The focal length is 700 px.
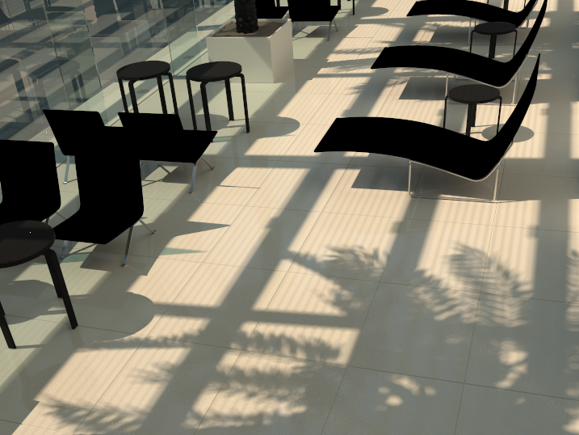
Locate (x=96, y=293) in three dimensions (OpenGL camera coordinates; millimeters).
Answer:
(-1700, -665, -6121)

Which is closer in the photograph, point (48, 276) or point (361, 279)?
point (361, 279)

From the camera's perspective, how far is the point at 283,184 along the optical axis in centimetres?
779

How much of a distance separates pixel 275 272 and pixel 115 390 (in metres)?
1.87

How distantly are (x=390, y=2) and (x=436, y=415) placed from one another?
1140cm

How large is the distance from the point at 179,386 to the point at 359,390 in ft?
4.24

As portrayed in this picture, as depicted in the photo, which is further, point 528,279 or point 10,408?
point 528,279

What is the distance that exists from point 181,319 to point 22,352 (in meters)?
1.29

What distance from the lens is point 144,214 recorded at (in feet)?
24.3

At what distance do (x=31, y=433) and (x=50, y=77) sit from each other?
5.08m

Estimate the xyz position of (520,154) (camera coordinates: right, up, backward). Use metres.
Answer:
(2.52, 0.66, -8.03)

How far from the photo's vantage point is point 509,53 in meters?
11.2

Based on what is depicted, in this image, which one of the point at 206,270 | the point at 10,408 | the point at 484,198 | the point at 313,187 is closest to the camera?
the point at 10,408

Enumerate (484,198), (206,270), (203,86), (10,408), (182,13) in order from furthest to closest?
(182,13) → (203,86) → (484,198) → (206,270) → (10,408)

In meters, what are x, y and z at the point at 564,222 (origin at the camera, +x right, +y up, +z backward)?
(2.51, -0.06, -6.64)

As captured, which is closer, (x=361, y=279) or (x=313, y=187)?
(x=361, y=279)

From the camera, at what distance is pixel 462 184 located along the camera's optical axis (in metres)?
7.47

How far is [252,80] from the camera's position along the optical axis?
10.9 metres

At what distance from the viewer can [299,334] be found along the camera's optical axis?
17.7ft

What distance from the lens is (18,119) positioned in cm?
799

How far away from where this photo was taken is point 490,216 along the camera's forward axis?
685 centimetres

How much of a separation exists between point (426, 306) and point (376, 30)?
325 inches

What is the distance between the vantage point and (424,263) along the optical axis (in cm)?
618
